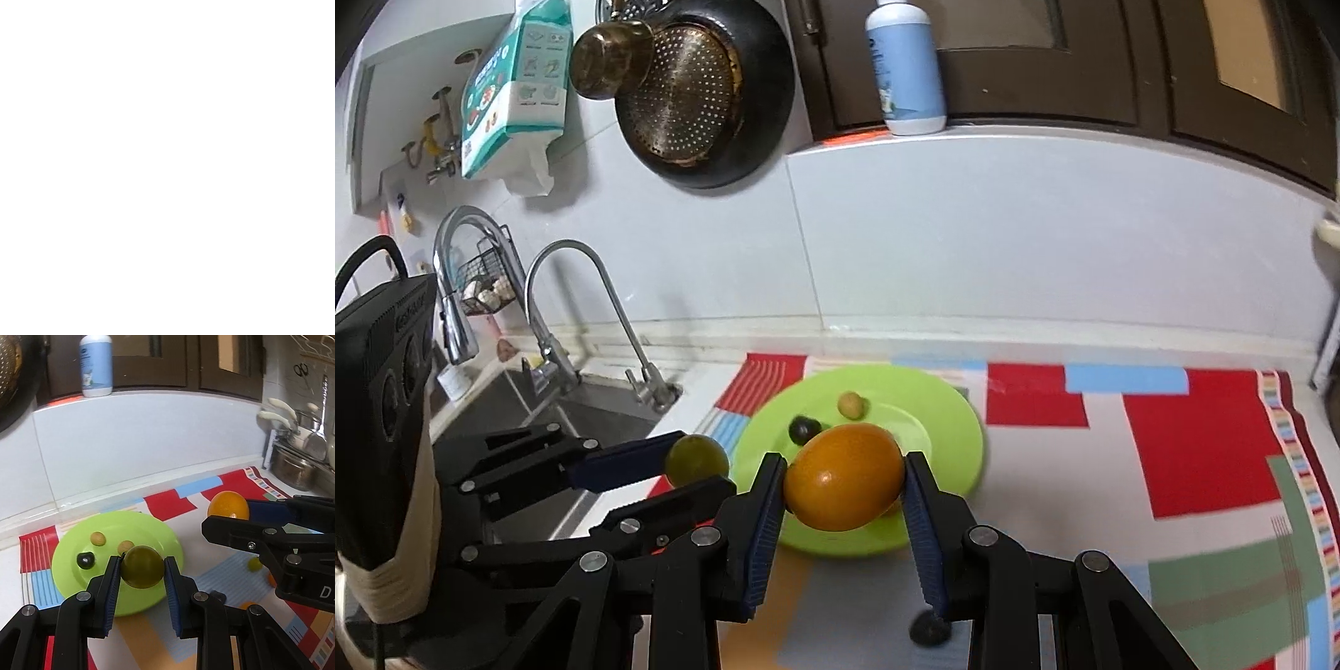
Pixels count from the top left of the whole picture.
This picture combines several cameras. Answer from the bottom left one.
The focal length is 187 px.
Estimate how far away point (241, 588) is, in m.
0.248
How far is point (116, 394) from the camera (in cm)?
30.0
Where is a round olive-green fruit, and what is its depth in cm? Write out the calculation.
Position in the image: (142, 566)
Edges: (120, 567), (164, 567)
Span in the image = 164 - 120 = 44 px
Actual span ≈ 2.7 cm
Depth = focal length · actual span / span in the image = 187 · 2.7 / 44 = 11.5 cm
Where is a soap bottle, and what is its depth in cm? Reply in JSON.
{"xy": [95, 356], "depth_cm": 22.8}
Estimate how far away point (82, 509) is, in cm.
37.4
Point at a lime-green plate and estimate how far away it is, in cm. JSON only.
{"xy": [70, 551], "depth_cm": 30.6}
